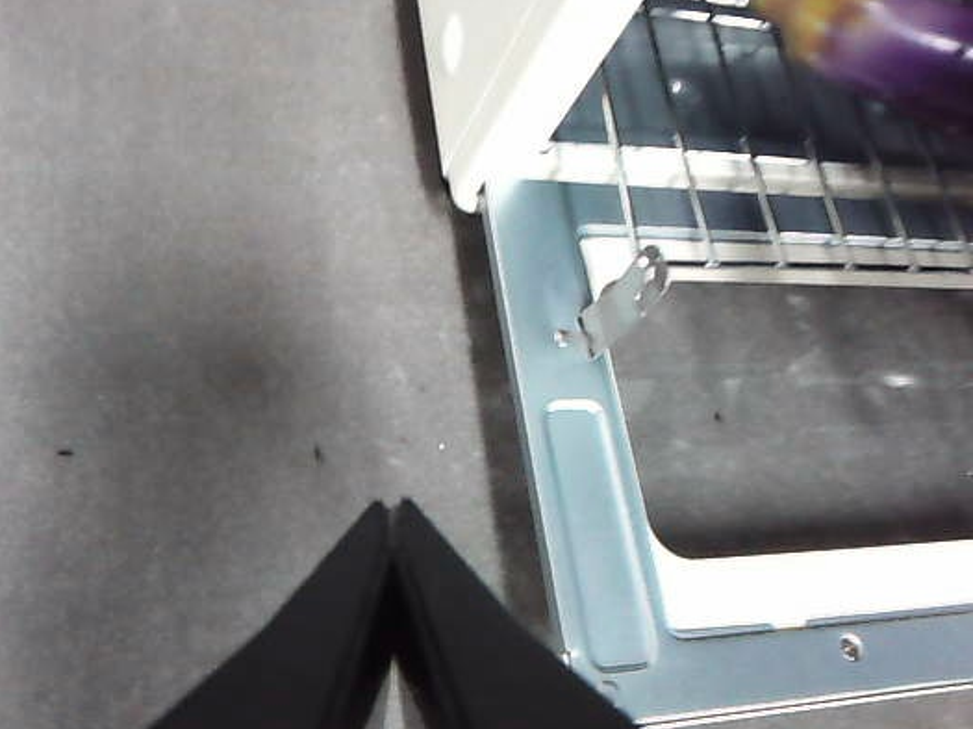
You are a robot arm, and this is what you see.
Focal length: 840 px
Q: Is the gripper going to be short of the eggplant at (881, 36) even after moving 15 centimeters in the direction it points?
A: Yes.
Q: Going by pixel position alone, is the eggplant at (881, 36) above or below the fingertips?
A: Above.
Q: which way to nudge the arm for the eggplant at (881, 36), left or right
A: Right.
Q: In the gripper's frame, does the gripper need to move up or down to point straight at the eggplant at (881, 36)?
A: Up.
